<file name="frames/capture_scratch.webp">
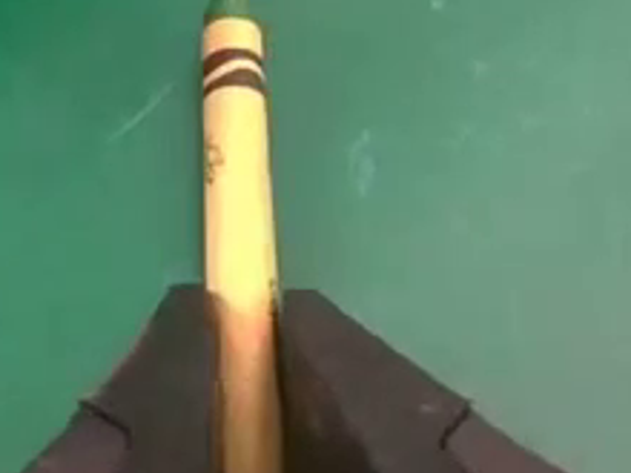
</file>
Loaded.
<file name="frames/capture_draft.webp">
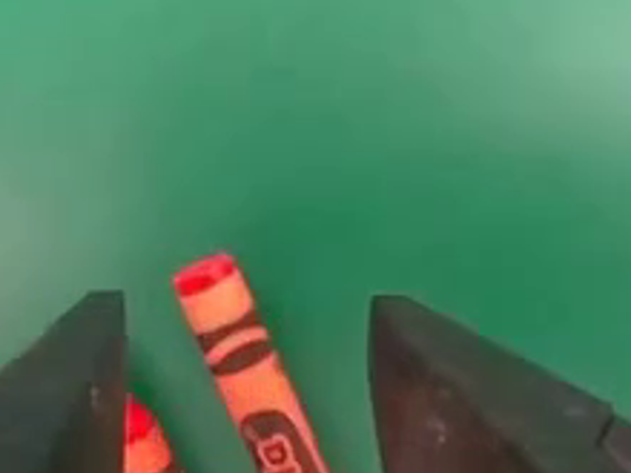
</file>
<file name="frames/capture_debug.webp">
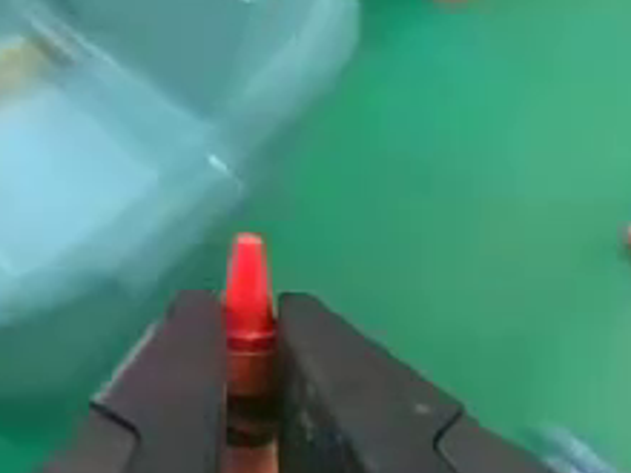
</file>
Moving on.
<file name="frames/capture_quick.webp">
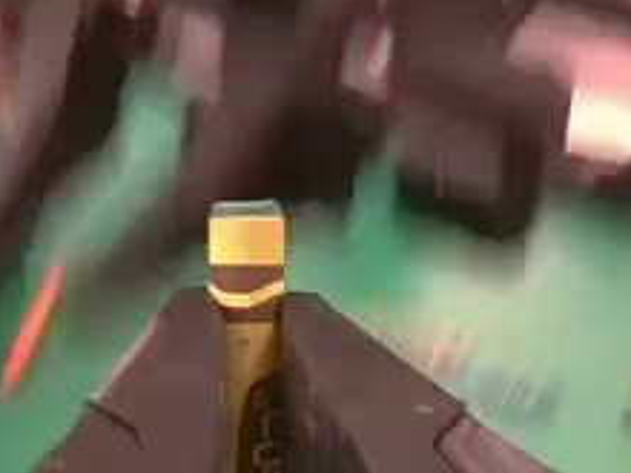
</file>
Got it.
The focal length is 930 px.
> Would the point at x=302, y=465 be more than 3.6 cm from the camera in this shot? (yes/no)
Yes.
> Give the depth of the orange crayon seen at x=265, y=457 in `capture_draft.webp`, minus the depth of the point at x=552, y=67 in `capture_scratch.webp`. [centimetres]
-2.0 cm.
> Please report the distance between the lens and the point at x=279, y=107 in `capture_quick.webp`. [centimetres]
Approximately 21.5 cm.
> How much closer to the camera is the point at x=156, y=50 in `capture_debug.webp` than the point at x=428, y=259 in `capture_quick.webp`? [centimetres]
18.4 cm.
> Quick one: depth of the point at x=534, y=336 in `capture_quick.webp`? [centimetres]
Approximately 53.9 cm.
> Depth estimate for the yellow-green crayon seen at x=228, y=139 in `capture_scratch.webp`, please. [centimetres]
Approximately 11.5 cm.
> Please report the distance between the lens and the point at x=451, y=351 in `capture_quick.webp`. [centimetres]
Approximately 51.3 cm.
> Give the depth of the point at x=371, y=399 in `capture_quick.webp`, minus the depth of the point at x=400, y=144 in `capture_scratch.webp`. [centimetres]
-4.9 cm.
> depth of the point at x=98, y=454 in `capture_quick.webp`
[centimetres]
Approximately 6.7 cm.
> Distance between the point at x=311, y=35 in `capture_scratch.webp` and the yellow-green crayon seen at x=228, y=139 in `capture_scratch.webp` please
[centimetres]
Approximately 2.8 cm.
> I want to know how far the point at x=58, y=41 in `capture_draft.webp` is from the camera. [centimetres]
Approximately 11.9 cm.
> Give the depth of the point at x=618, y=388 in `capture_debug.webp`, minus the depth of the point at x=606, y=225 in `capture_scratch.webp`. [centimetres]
23.8 cm.
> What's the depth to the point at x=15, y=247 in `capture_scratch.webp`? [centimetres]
Approximately 11.4 cm.
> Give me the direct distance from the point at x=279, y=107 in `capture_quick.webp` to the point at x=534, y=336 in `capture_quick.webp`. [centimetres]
Approximately 35.8 cm.
